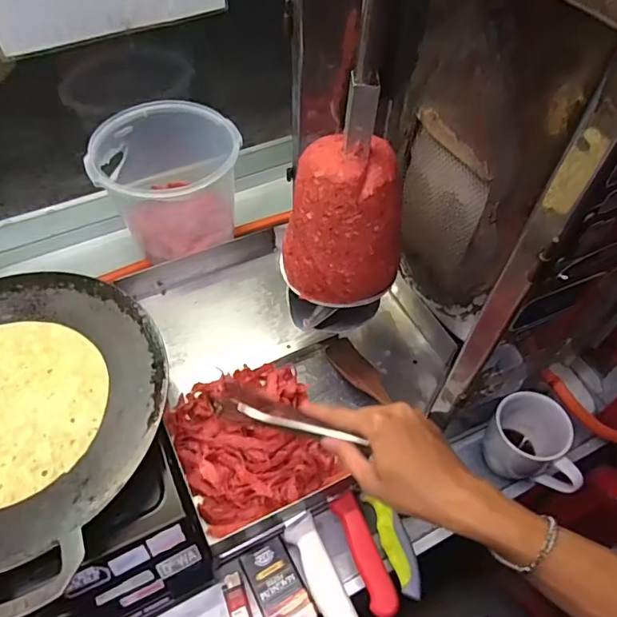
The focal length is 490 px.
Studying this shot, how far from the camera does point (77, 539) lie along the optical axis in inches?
17.33

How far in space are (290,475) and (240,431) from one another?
0.258 feet

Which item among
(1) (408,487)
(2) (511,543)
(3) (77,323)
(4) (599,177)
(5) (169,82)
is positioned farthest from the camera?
(5) (169,82)

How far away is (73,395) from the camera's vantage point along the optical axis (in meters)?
0.528

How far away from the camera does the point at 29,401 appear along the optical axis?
52.6 cm

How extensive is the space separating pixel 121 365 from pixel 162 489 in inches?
5.52

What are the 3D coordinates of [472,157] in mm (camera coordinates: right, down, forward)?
(163, -150, 487)

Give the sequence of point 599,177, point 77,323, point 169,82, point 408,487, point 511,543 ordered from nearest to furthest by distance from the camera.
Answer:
point 599,177
point 511,543
point 408,487
point 77,323
point 169,82

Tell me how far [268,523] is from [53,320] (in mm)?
347

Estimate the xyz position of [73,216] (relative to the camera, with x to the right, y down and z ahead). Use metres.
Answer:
(-0.431, -0.169, 0.901)

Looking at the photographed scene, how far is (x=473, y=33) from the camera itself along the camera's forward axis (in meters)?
0.433

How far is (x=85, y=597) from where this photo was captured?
472 millimetres

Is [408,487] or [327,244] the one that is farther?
[327,244]

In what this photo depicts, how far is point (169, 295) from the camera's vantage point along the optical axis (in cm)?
74.8

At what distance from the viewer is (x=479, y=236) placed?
0.524 meters

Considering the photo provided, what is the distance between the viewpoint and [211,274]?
0.773m

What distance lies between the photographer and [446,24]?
45.8 cm

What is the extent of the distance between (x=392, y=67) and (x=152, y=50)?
439 mm

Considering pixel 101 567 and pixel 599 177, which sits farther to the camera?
pixel 101 567

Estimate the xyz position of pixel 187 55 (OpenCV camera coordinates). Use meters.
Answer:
(-0.196, -0.408, 0.795)

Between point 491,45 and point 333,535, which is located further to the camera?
point 333,535

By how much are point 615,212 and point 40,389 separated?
555 mm

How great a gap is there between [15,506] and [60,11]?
569mm
